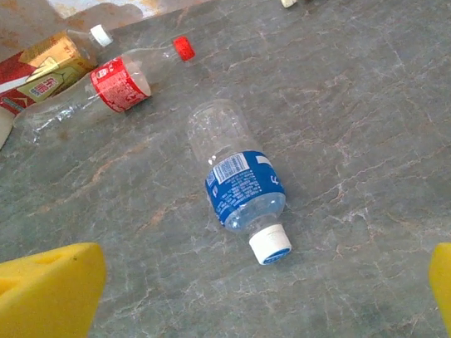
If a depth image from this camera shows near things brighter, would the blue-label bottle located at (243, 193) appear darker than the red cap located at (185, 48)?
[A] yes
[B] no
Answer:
[B] no
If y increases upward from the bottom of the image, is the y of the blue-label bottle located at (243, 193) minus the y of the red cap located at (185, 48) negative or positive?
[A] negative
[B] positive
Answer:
[A] negative
